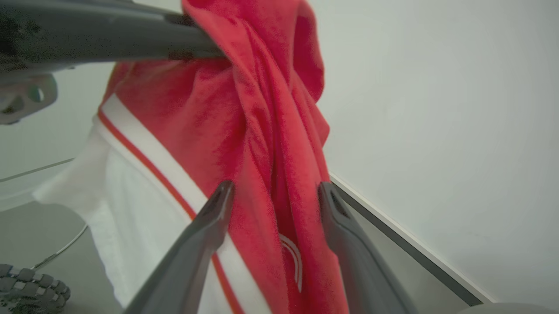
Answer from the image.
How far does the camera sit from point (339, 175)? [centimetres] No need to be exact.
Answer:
85
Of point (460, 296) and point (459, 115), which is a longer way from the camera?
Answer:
point (460, 296)
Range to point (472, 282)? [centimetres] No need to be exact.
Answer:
56
